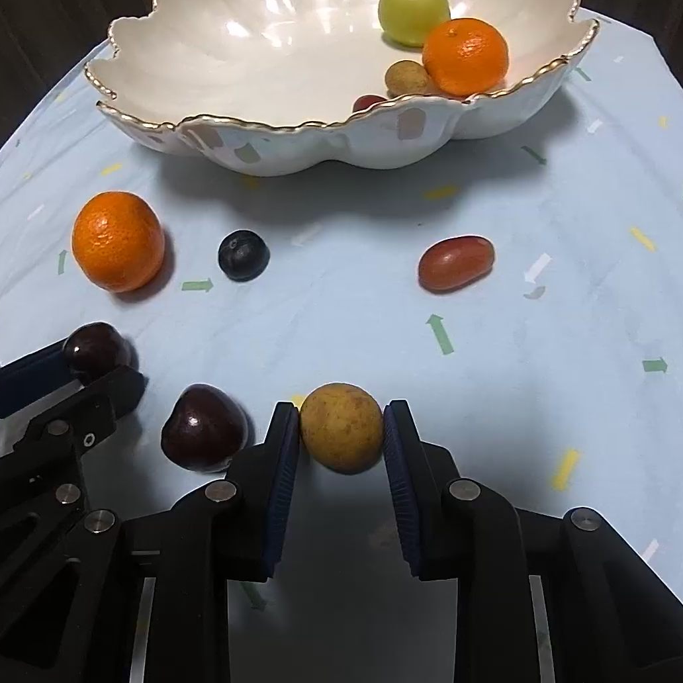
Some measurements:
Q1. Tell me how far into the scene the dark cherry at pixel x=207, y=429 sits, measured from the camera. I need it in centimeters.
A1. 11.9 cm

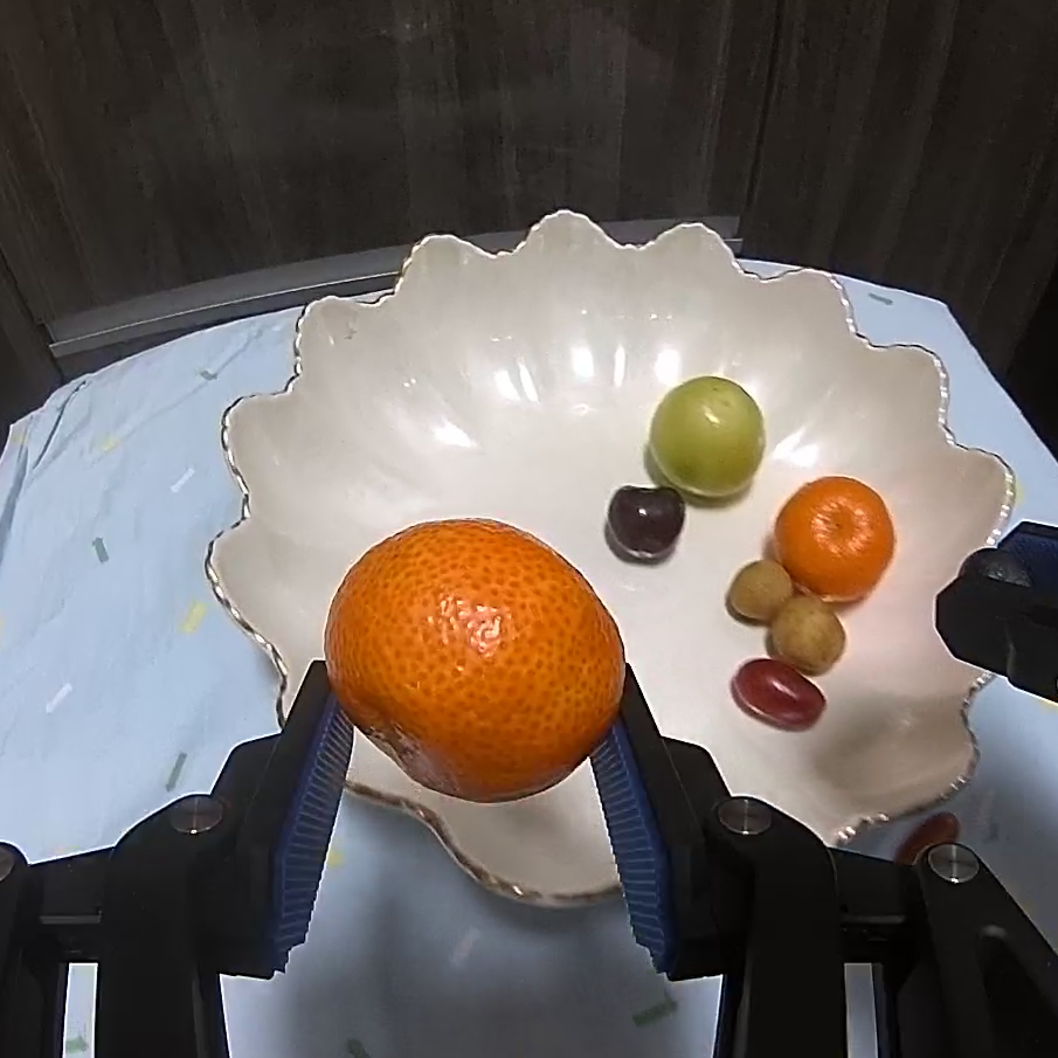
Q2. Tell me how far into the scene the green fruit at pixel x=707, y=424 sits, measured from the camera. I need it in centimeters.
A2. 26.4 cm

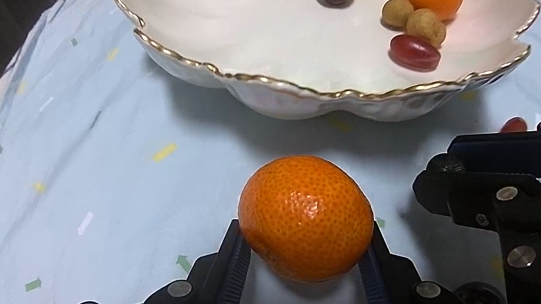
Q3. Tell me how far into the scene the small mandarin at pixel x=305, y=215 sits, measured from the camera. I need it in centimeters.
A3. 9.0 cm

